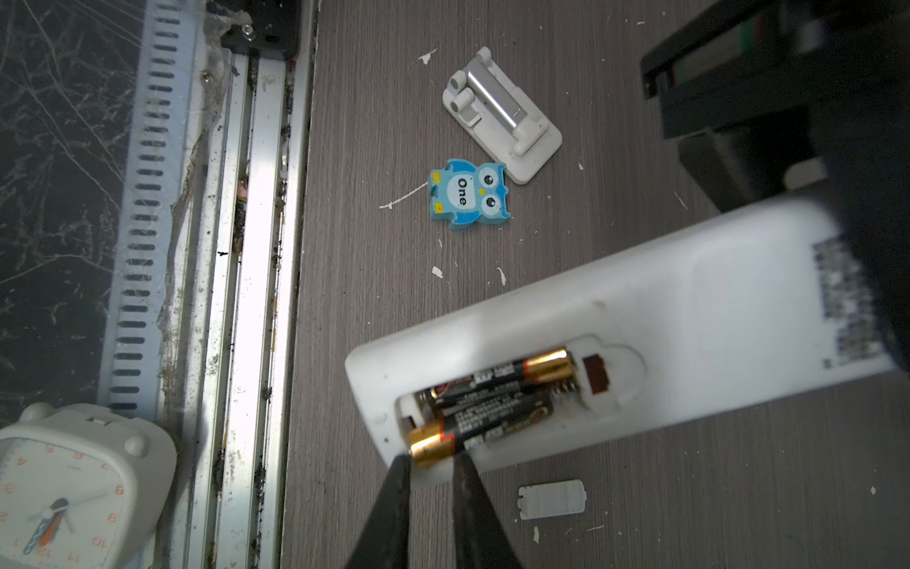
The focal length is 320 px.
Estimate how far from the lens the spot located at column 512, row 371 is. Answer in inches.

Approx. 3.5 inches.

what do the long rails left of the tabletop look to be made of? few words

Bare metal, probably aluminium

I'm the arm. In my wrist camera, how far is the spot located at column 482, row 418 above or below where I'm pointing? Answer in inches.

Up 0.6 inches.

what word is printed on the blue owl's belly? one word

One

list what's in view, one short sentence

A white battery-powered device with two batteries, a small white cover, a blue owl, a white piece with a metal cylinder, an alarm clock, metal rails and a black gripper.

